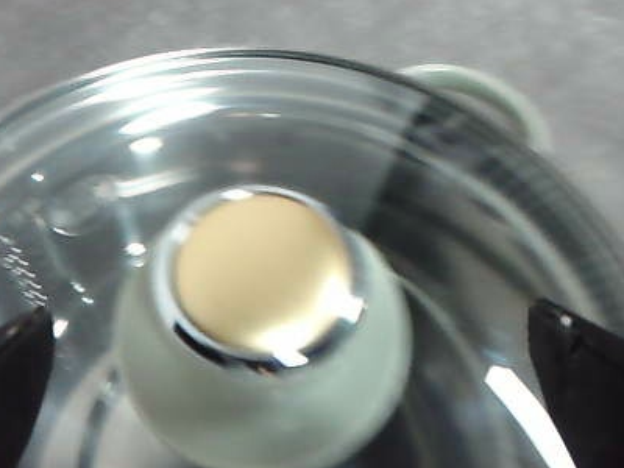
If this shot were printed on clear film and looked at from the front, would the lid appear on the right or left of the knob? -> Left.
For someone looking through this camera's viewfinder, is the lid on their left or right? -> Left.
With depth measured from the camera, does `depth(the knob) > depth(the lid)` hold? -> No.
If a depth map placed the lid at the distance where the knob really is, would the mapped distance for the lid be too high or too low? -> Too low.
